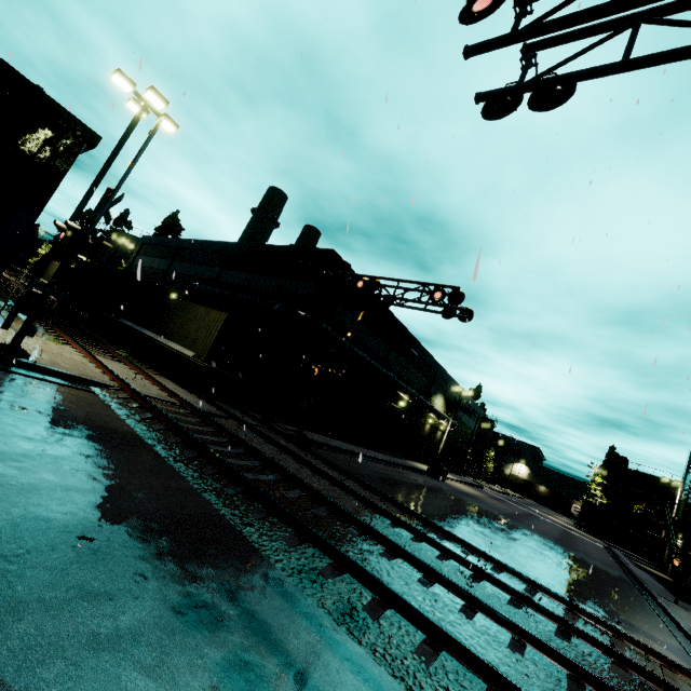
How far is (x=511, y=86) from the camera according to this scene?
18.5ft

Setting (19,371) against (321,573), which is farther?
(19,371)

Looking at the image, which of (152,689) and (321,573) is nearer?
(152,689)

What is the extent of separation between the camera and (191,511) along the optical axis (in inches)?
219

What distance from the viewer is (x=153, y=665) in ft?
9.09

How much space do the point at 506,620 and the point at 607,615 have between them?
26.0 ft

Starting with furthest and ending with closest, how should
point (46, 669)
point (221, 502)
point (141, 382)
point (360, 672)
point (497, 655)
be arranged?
point (141, 382) > point (221, 502) > point (497, 655) > point (360, 672) > point (46, 669)

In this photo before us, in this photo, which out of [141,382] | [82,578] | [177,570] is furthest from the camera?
[141,382]

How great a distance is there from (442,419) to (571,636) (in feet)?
110

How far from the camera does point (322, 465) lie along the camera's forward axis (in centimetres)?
1326

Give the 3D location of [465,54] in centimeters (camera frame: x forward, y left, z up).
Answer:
(541, -189, 456)

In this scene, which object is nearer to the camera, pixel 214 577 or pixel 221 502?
pixel 214 577

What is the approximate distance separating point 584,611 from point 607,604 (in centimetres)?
563

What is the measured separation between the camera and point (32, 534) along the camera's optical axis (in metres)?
3.58

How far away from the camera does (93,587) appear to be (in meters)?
3.26

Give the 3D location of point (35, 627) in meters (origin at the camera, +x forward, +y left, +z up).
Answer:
(2.65, 2.38, -2.17)

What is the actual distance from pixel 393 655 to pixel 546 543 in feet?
73.5

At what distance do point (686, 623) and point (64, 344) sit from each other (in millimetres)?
27142

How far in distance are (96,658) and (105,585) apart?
0.83 metres

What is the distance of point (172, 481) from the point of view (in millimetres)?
6359

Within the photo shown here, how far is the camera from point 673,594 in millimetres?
21422

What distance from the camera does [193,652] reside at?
3.04 m

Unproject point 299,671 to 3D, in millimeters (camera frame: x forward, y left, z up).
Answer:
(3354, 445, -3160)
